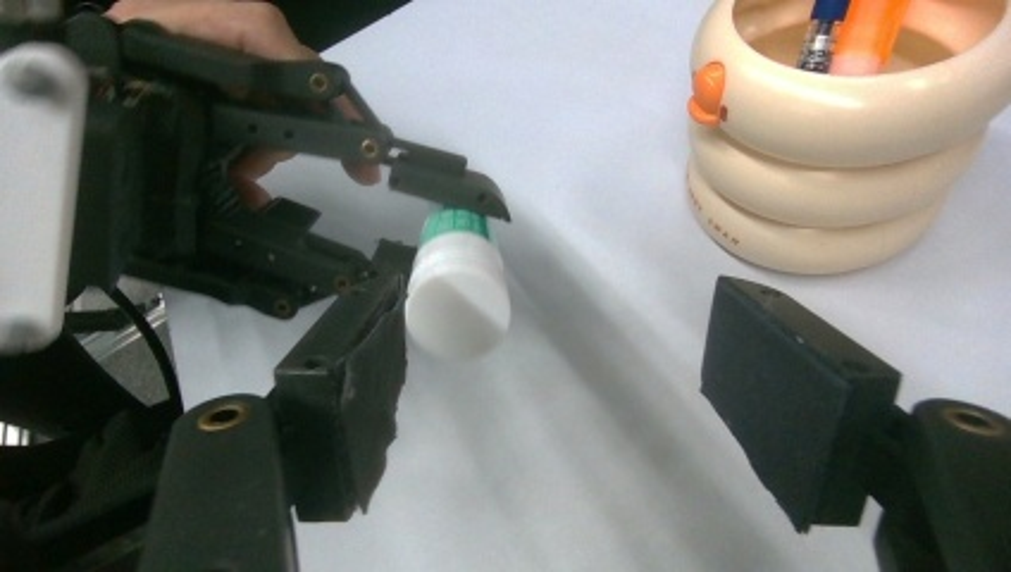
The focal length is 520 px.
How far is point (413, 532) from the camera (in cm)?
21.4
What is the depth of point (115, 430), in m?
0.30
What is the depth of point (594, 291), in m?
0.25
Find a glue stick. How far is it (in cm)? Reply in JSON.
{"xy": [459, 294], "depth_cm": 15.4}
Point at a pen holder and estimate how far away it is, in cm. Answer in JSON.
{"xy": [830, 160], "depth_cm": 16.9}
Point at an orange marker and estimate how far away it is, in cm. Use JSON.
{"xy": [869, 29], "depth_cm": 19.0}
